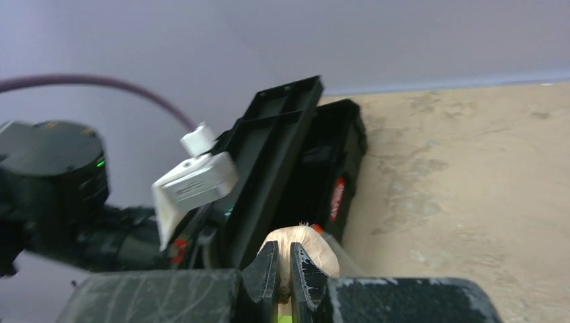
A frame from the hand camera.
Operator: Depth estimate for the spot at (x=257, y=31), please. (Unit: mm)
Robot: ~802 mm
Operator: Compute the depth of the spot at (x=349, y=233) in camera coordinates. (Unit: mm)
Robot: ~513 mm
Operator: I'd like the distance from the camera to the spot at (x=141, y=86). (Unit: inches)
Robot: ~29 in
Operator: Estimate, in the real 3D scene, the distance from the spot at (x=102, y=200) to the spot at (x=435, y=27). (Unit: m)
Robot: ~0.57 m
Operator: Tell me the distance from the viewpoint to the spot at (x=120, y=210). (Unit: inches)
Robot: ~10 in
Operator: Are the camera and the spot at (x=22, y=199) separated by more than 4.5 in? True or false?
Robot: true
